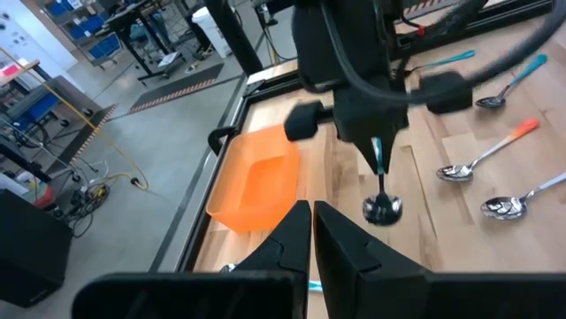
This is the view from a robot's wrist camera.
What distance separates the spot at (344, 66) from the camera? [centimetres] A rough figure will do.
It's roughly 20 cm from the lens.
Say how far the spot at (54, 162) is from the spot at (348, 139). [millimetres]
4112 mm or so.
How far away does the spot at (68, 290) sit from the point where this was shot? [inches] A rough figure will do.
75 in, roughly.
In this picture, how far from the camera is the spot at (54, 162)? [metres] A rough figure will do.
Roughly 3.31 m from the viewpoint.
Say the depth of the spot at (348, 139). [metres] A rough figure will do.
The spot at (348, 139) sits about 0.26 m away.
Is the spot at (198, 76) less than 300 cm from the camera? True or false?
False.
